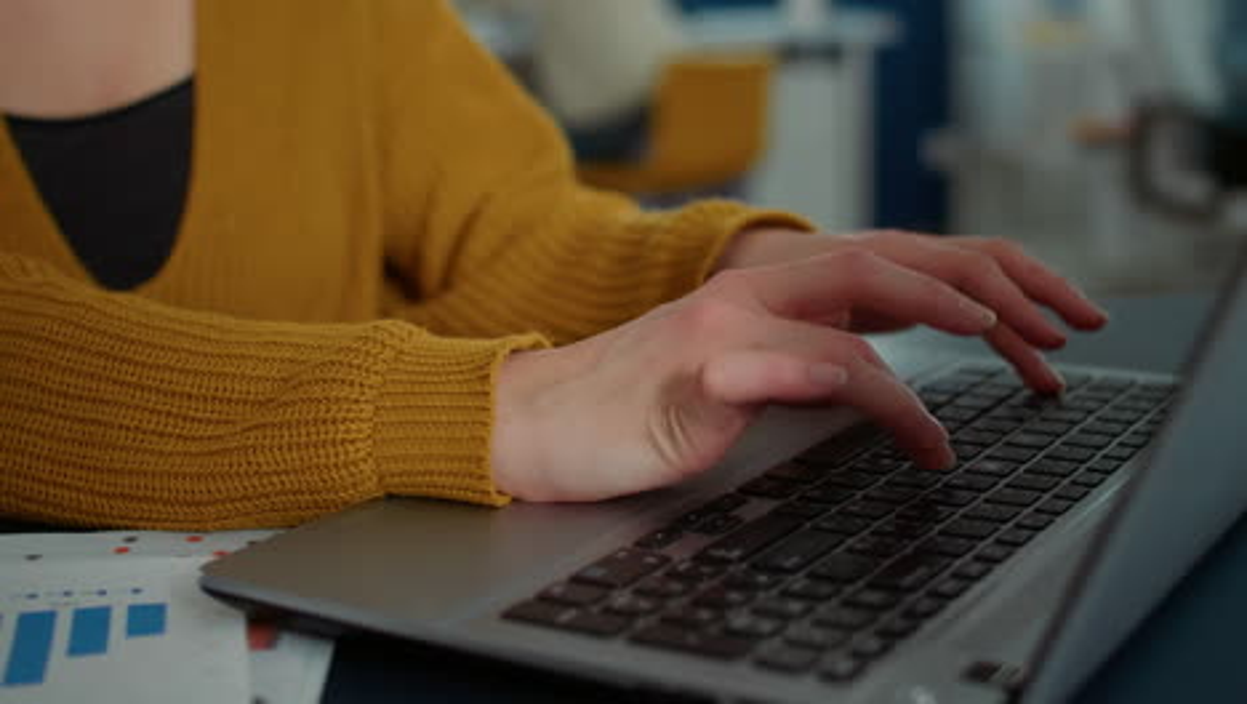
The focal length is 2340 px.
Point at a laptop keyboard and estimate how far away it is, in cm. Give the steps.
Location: (861, 532)
Edges: (504, 617), (1165, 409)
Span in pixels = sqrt((1165 - 504)**2 + (617 - 409)**2) = 693 px
Physical span ~ 25.1 cm
Depth = focal length * physical span / span in pixels = 2340 * 25.1 / 693 = 84.8 cm
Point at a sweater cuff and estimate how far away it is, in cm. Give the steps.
Location: (440, 417)
Edges: (419, 494), (464, 340)
Span in pixels = sqrt((464 - 419)**2 + (494 - 340)**2) = 160 px
Physical span ~ 6.5 cm
Depth = focal length * physical span / span in pixels = 2340 * 6.5 / 160 = 95.1 cm
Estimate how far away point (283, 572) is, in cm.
85.2
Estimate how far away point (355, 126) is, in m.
1.304
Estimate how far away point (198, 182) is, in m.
1.235
